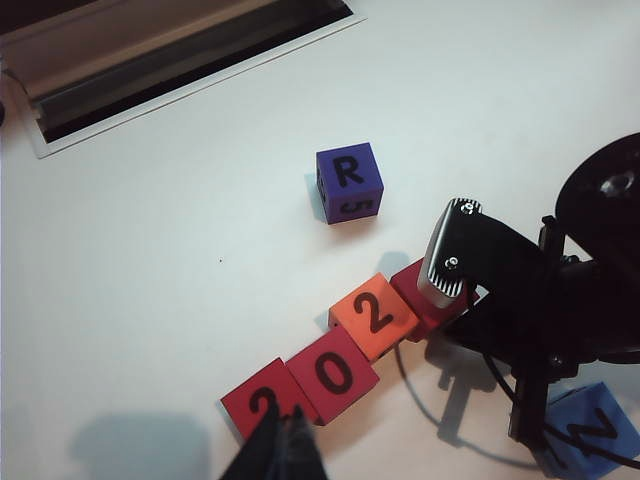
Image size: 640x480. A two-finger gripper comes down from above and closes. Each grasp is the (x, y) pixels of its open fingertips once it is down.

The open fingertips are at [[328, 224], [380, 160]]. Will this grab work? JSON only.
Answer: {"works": true}

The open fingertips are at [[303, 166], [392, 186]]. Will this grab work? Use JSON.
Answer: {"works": true}

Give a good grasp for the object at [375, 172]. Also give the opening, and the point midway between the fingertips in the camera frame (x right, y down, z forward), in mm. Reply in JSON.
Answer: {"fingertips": [[301, 191], [392, 181]], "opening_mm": 88, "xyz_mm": [18, -52, 431]}

